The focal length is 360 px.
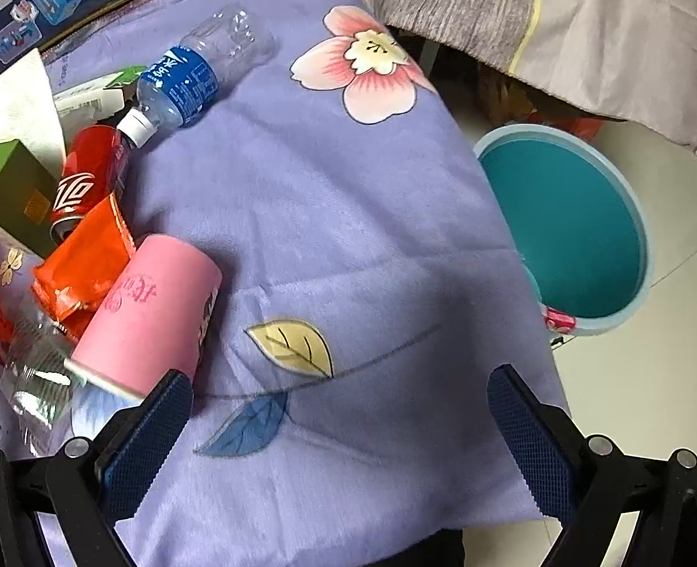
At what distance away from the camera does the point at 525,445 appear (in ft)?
0.273

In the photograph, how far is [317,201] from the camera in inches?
9.12

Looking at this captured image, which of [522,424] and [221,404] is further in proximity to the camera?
[221,404]

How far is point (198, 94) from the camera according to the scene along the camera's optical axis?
0.833ft

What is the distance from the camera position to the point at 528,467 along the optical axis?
0.261 ft

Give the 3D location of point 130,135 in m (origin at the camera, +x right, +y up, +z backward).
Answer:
(-0.177, 0.119, -0.236)

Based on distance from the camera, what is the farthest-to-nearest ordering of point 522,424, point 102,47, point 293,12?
1. point 102,47
2. point 293,12
3. point 522,424

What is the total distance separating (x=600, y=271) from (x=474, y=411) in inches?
12.70

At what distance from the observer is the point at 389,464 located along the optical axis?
0.172 metres

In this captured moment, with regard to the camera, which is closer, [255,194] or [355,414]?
[355,414]

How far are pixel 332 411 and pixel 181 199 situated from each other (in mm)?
185

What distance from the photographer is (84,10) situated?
43.5 cm

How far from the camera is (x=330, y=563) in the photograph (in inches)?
6.15

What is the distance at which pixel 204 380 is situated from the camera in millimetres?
191

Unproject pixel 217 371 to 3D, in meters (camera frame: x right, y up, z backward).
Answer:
(-0.075, -0.051, -0.193)

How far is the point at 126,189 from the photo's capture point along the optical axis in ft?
0.830

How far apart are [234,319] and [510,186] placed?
1.207 feet

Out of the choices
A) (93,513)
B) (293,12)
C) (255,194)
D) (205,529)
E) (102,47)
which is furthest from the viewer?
(102,47)

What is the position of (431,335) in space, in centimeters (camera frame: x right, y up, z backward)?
(4.6, -2.9, -19.5)

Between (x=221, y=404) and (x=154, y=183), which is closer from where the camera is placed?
(x=221, y=404)

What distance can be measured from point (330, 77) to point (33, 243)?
0.944 ft

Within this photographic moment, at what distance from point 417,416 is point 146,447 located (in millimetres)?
140

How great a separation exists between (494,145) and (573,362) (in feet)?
1.857
